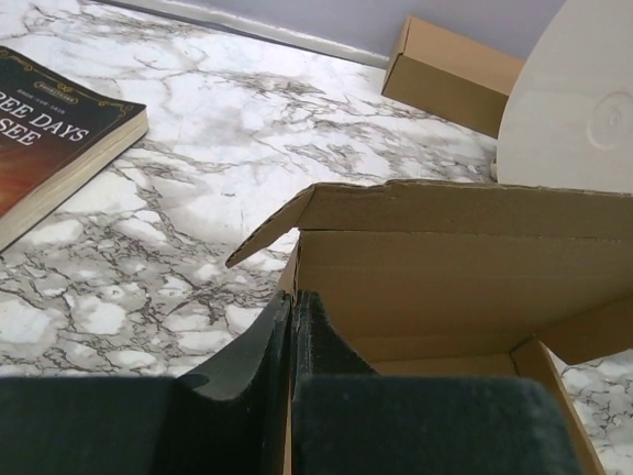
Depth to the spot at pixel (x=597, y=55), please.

300 millimeters.

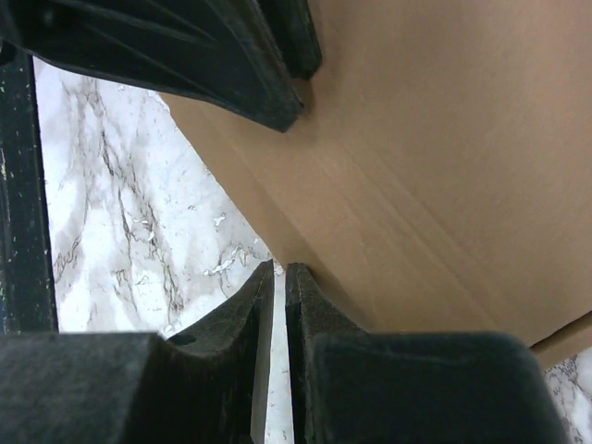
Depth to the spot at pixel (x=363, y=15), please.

134 millimeters.

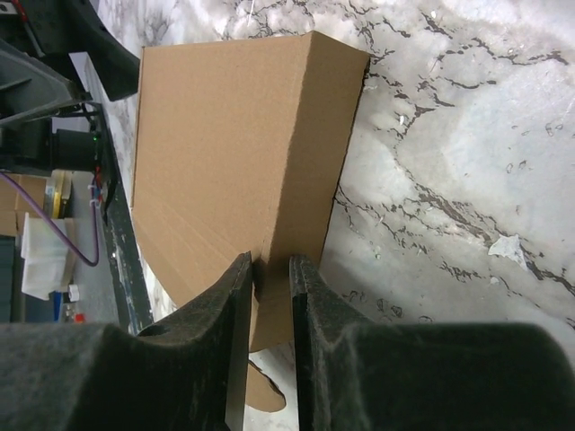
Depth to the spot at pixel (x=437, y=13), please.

117 millimeters.

